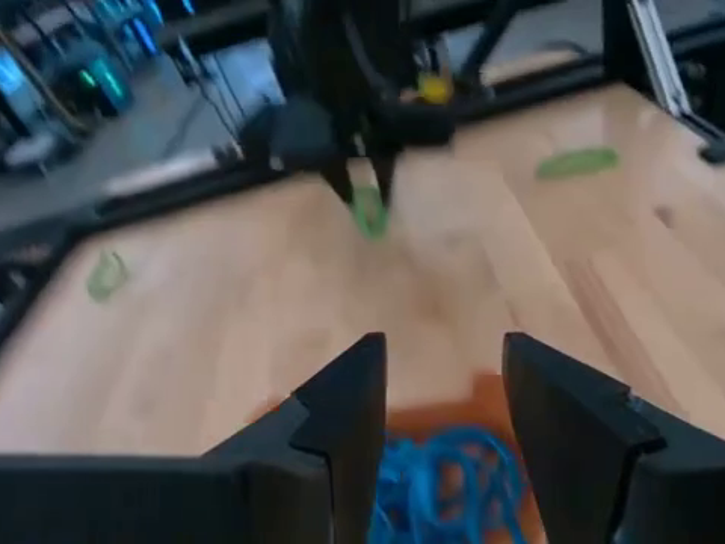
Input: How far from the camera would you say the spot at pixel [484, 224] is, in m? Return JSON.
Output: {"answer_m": 0.439}
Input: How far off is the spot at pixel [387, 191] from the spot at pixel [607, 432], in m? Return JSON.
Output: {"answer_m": 0.392}
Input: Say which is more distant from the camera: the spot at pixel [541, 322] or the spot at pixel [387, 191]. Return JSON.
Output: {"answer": "spot at pixel [387, 191]"}
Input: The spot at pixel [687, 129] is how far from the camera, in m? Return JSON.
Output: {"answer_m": 0.453}
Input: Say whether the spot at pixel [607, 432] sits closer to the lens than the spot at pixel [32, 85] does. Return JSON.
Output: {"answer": true}
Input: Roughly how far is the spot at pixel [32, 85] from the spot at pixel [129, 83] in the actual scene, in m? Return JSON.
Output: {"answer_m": 0.978}
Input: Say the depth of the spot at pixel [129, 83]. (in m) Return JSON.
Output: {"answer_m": 4.847}
